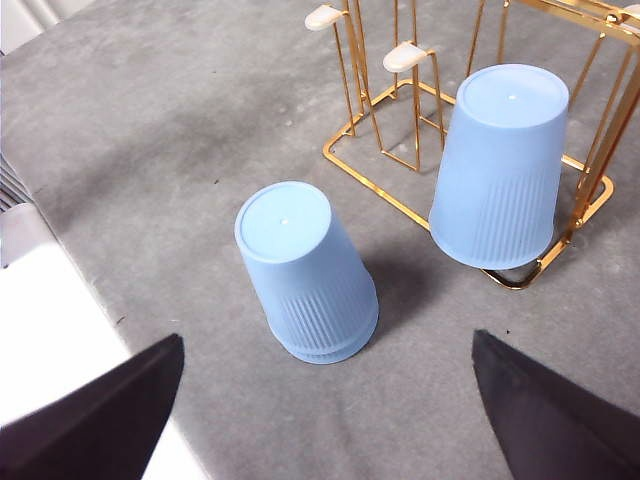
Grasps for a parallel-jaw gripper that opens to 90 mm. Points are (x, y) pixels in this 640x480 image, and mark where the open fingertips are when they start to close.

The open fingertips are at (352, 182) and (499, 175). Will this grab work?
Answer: No

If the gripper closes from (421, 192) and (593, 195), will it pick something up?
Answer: No

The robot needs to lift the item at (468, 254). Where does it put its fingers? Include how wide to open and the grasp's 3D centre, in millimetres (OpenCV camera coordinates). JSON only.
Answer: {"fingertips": [[427, 149], [581, 141]], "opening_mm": 83, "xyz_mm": [100, -54, 260]}

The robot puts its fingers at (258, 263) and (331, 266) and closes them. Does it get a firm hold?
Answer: No

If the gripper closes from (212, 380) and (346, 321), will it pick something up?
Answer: No

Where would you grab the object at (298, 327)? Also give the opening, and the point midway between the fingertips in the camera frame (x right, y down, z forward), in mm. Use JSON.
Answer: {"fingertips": [[238, 293], [361, 230]], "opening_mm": 82, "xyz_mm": [-16, 14, 267]}

